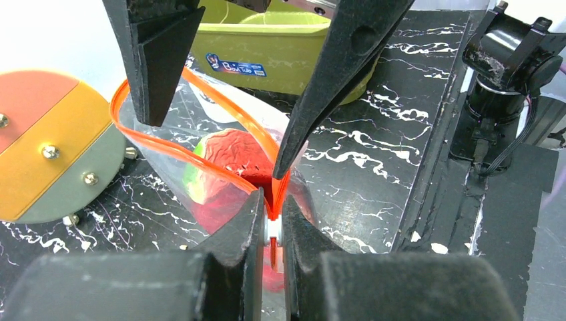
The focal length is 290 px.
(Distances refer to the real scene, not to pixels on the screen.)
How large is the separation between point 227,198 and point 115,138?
0.396m

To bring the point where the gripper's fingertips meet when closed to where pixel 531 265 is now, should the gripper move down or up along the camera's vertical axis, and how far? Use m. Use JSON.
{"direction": "down", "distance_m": 0.090}

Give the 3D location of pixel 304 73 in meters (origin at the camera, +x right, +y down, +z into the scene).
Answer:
(0.040, -0.138, 0.442)

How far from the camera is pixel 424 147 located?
1.356 feet

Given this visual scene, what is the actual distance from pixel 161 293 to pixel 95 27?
814mm

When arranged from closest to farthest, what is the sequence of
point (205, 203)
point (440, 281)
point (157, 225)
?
point (440, 281) → point (205, 203) → point (157, 225)

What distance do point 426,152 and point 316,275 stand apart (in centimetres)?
42.7

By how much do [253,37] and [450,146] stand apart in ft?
1.046

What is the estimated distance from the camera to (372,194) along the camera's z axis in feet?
1.302

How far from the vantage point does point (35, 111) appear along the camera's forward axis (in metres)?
0.398

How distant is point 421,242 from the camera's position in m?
0.349

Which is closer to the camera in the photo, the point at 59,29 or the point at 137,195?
the point at 137,195

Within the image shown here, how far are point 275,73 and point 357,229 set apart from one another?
273 mm

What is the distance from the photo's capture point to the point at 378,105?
475 mm

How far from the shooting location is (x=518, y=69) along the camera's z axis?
1.003 ft

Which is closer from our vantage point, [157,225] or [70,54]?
[157,225]

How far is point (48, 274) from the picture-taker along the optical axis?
1.27 inches

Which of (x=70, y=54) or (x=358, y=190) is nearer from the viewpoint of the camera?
(x=358, y=190)

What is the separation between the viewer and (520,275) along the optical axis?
0.303 m

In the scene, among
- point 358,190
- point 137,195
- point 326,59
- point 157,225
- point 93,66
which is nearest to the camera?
point 326,59

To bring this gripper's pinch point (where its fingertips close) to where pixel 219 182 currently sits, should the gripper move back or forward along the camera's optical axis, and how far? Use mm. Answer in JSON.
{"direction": "forward", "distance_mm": 47}

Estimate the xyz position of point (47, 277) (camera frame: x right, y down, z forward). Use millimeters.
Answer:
(-26, 13, 32)

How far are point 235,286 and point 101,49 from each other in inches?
31.84

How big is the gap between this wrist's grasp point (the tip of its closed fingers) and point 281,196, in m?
0.006

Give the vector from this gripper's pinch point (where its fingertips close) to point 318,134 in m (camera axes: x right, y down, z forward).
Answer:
(0.068, -0.067, 0.327)

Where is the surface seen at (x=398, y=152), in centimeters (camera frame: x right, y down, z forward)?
(17.6, -1.6, 42.0)

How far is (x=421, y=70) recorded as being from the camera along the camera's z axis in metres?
0.490
